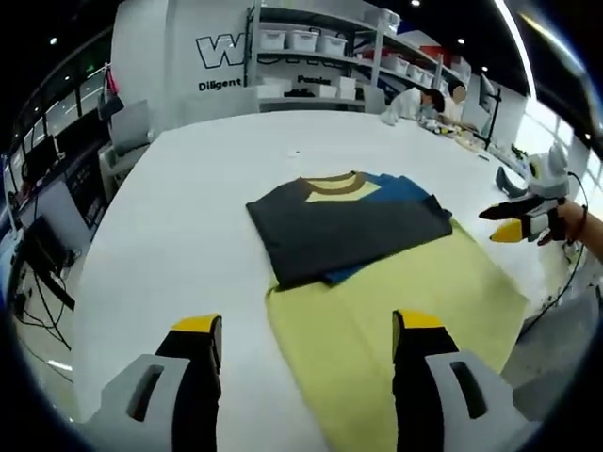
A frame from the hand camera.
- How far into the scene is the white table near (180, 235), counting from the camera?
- 246 millimetres
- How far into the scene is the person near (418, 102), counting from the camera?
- 1369 millimetres
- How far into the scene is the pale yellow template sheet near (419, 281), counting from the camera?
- 215 millimetres
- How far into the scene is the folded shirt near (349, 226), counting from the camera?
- 274 millimetres
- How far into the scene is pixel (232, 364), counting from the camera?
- 138 millimetres
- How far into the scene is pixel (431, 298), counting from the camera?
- 196 millimetres
